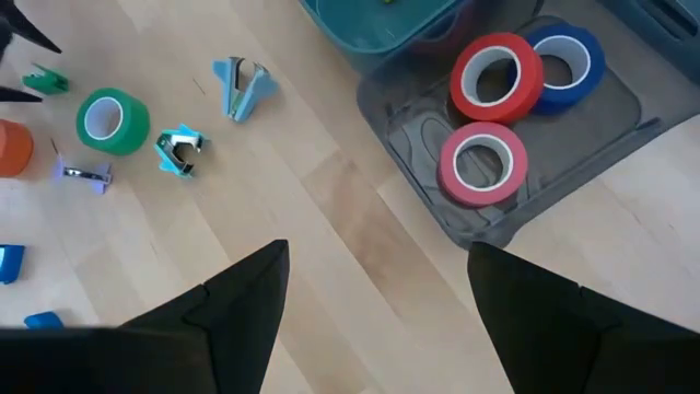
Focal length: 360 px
From the lens, the spot at pixel (167,265) is about 0.33 m away.
Of the spot at pixel (516,308) and the spot at pixel (46,264), nearest the camera position is the spot at pixel (516,308).
Between the spot at pixel (636,188) and the spot at pixel (137,140), the one closer to the camera is the spot at pixel (636,188).
From where the picture was taken, the spot at pixel (245,88) is about 0.33 m away.
